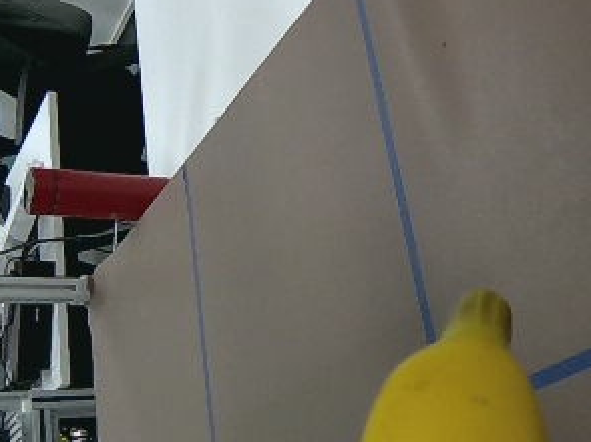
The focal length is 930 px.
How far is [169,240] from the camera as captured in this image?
1.146m

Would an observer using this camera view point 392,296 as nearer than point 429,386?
No

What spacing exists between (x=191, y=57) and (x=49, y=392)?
35.81 inches

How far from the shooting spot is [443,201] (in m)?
0.655

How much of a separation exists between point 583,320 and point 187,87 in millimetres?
977

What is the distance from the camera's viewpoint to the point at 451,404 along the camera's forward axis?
0.507 ft

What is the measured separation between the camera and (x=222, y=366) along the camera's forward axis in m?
0.986

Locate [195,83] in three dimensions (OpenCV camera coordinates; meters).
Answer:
(-0.146, -0.204, 1.379)

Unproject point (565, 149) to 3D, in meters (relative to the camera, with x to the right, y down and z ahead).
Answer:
(0.163, -0.043, 0.548)

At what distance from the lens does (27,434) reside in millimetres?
1932

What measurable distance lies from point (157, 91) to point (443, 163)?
95.1cm

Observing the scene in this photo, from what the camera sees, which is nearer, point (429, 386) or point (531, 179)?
point (429, 386)

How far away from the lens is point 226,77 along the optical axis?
128.2cm

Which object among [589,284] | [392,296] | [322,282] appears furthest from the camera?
[322,282]

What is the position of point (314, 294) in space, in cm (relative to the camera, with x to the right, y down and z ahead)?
(1.7, 6.4, 81.8)

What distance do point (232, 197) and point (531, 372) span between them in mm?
487

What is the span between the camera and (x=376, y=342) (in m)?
0.725

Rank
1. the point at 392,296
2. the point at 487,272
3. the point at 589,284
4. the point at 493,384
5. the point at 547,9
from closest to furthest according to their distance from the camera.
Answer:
1. the point at 493,384
2. the point at 589,284
3. the point at 547,9
4. the point at 487,272
5. the point at 392,296

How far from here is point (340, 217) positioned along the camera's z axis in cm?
78.5

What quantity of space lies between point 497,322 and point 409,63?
0.533m

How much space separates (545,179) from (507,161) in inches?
1.50

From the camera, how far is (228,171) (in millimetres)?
998
